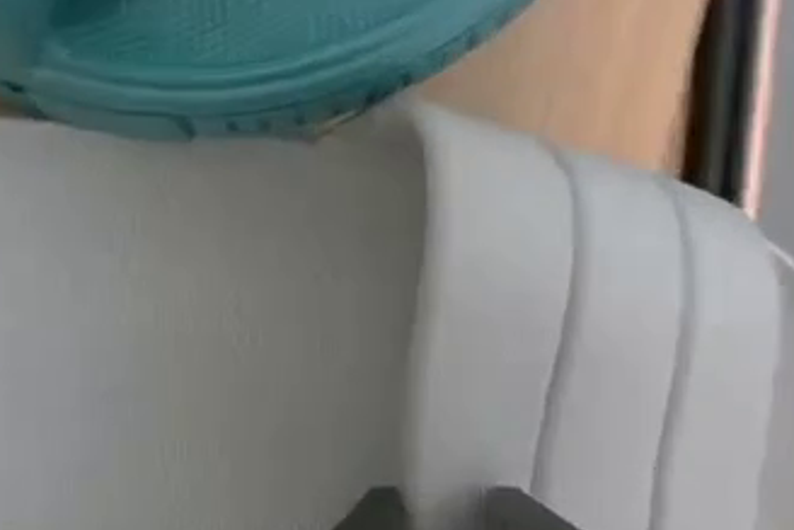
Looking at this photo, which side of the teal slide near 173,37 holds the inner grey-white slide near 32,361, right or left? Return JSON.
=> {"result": "left"}
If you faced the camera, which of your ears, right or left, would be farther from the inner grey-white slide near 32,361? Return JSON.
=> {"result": "left"}
